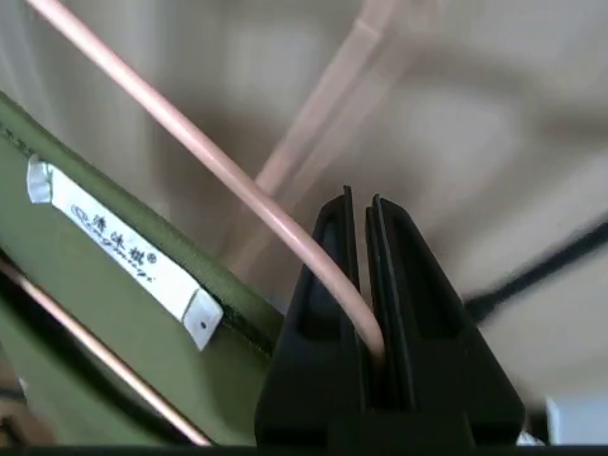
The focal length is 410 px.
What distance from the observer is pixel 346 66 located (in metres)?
0.525

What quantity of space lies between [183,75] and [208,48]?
65 mm

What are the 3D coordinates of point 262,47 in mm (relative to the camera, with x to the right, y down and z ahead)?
(-48, -219, 502)

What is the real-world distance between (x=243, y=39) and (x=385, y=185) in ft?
1.014

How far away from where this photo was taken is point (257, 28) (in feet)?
1.574

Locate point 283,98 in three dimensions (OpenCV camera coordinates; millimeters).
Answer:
(-27, -181, 579)

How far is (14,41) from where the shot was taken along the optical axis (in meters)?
0.566

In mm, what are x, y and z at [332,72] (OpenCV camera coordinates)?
(39, -203, 536)

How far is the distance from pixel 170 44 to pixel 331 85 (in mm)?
212

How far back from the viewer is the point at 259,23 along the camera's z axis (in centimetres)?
47.5

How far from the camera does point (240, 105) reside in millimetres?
586

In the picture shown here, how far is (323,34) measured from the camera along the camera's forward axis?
0.493m

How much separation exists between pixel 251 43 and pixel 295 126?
0.153 m

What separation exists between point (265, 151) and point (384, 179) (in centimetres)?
19.9

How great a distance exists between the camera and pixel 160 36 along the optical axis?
1.709 feet

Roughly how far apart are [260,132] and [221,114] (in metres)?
0.064

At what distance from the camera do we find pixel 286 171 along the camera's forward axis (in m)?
0.700

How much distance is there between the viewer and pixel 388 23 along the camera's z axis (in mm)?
466
